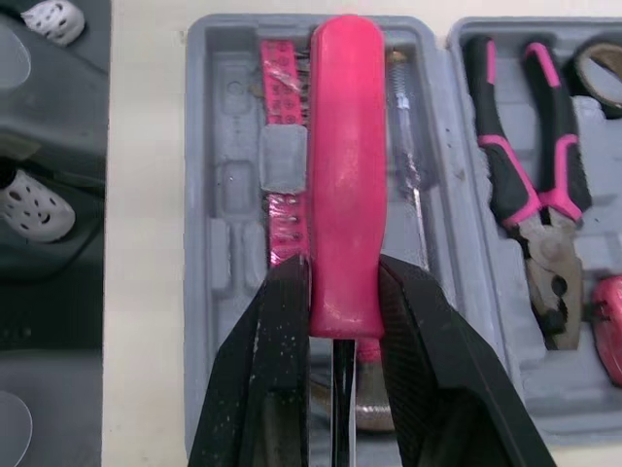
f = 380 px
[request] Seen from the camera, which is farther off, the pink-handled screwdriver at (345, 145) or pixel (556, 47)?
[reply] pixel (556, 47)
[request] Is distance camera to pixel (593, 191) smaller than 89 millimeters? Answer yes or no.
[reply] No
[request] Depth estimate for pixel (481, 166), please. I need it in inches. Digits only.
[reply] 6.8
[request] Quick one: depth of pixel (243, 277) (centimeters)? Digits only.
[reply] 15.7
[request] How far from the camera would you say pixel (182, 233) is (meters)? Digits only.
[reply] 0.169
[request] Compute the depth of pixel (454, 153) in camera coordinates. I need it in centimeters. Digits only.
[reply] 16.9
